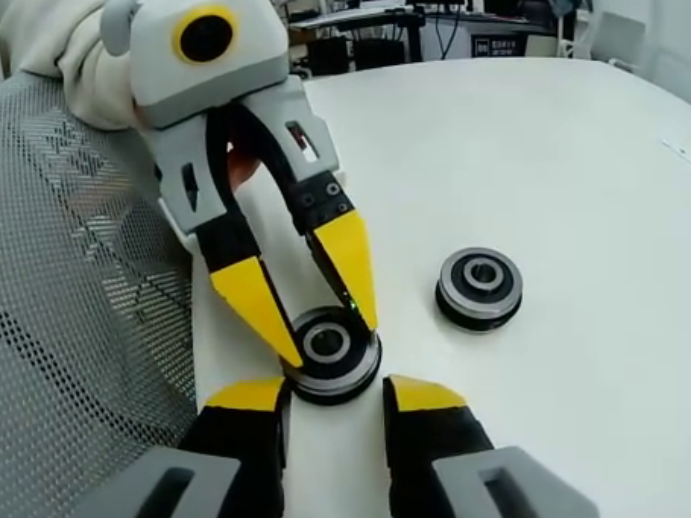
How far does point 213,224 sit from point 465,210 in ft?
0.524

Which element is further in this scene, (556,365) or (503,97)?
(503,97)

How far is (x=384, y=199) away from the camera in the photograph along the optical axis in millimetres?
223

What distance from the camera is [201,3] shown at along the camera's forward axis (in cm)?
8.5

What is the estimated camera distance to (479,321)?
131mm

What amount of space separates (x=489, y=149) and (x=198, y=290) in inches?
10.40

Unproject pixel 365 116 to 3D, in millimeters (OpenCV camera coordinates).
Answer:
(25, -163, 343)

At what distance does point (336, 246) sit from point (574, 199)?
198mm

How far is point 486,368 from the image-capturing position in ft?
0.418

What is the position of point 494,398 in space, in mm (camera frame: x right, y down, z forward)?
(63, 60, 117)

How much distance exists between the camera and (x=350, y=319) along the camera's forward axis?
134 mm

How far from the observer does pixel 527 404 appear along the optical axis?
111 mm

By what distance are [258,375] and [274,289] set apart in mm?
48

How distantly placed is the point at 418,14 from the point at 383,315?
2.497ft

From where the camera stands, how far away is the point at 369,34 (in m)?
2.332

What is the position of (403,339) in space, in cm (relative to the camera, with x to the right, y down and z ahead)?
(2.7, 3.8, 14.5)

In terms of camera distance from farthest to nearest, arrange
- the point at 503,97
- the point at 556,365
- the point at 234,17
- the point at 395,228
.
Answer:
the point at 503,97 > the point at 395,228 > the point at 556,365 > the point at 234,17

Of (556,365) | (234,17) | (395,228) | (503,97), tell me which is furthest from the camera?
(503,97)

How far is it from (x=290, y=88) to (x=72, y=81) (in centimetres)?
19.5

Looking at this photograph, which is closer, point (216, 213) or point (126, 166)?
point (216, 213)

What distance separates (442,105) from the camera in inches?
13.82

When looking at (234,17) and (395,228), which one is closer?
(234,17)

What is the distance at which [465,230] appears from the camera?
19.1 centimetres
